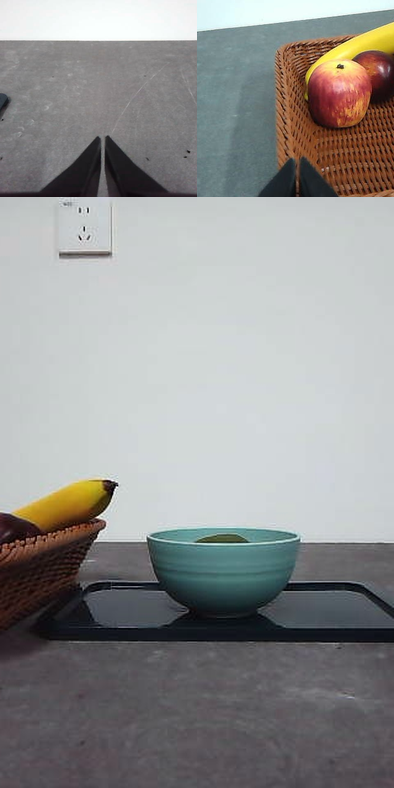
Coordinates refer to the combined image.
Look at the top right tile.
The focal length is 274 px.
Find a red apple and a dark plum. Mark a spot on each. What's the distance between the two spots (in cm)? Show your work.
Red apple: at (339, 92), depth ≈ 27.4 cm
Dark plum: at (380, 72), depth ≈ 31.8 cm
Gap across the image ≈ 5.9 cm
Depth gap = 31.8 - 27.4 = 4.4 cm
Straight-line distance = √(gap across the image² + depth gap²) = √(5.9² + 4.4²) = 7.4 cm
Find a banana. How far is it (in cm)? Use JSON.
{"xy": [383, 39], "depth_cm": 35.1}
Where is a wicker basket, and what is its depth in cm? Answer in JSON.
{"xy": [299, 136], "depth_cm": 24.8}
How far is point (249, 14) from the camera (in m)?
0.67
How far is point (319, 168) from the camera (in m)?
0.27
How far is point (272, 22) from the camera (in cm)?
69.2
